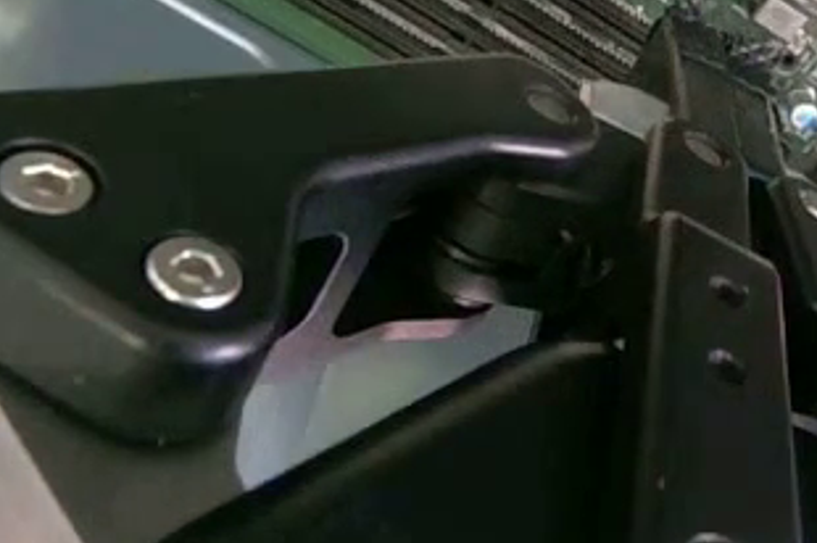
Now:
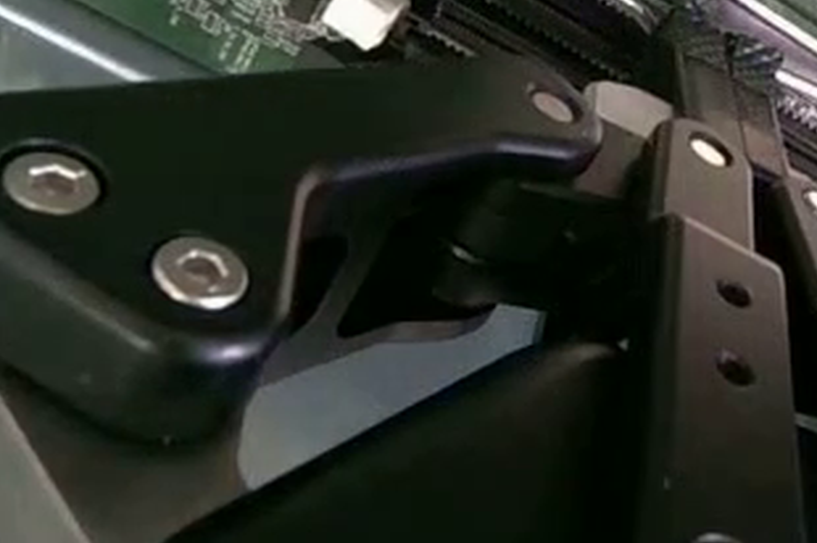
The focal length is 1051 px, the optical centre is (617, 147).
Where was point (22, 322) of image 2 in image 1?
on the gripper
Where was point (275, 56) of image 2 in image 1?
out of view
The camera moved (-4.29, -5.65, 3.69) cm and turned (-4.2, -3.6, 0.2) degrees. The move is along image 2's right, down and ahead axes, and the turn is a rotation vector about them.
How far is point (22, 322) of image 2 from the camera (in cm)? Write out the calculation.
Match in image 1: it moves with the camera, so can't triangulate
Depth by eye ≈ 6.8 cm
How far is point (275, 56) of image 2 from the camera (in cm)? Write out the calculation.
Match in image 1: out of view, so can't triangulate
Depth by eye ≈ 16.6 cm
